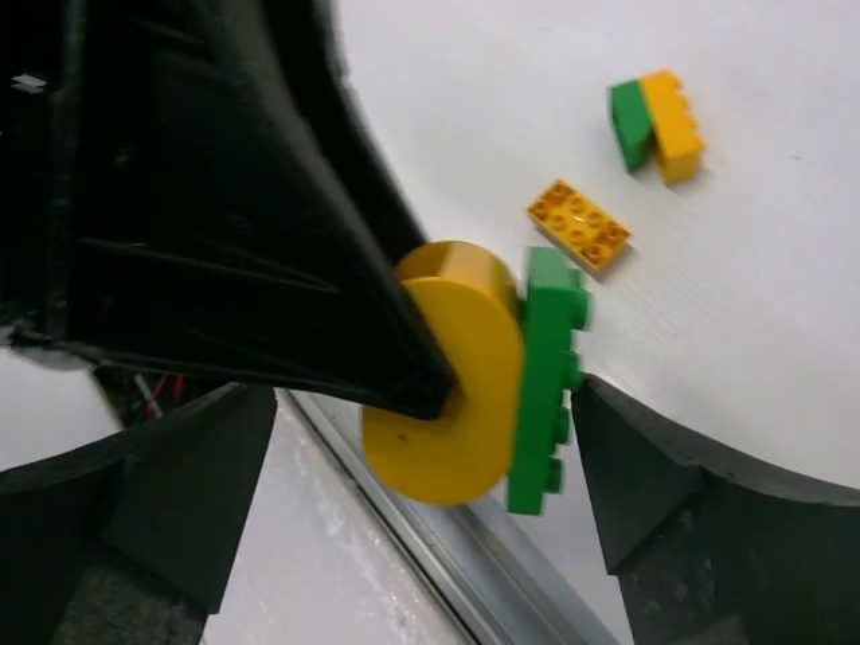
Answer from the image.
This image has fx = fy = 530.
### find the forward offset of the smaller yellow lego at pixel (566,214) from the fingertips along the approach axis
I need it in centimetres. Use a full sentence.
Only counting the approach direction, the smaller yellow lego at pixel (566,214) is forward of the fingertip plane by 18.9 centimetres.

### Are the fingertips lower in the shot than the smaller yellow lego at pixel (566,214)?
Yep.

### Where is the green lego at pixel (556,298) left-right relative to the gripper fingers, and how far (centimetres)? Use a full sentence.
The TCP must translate sideways to align with the green lego at pixel (556,298), by 3.1 centimetres right.

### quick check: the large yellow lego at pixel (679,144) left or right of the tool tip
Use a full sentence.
Aligning the TCP with the large yellow lego at pixel (679,144) requires a shift to the right.

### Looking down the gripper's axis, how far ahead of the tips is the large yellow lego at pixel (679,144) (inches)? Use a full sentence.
The approach-axis offset between the TCP and the large yellow lego at pixel (679,144) is 8.0 inches.

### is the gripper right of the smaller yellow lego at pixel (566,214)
Nope

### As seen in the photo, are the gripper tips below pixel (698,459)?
Nope.

